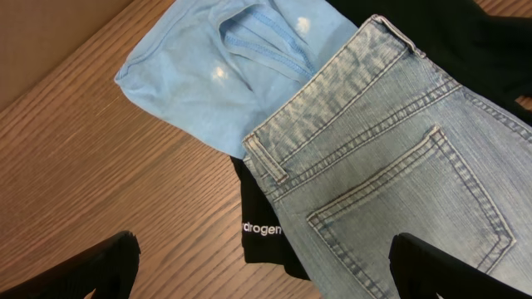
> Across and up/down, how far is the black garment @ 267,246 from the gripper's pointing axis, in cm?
Right: 0.3 cm and down: 12.3 cm.
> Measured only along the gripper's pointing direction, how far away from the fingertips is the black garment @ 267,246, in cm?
Roughly 12.5 cm.
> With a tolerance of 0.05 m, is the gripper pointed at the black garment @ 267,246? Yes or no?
no
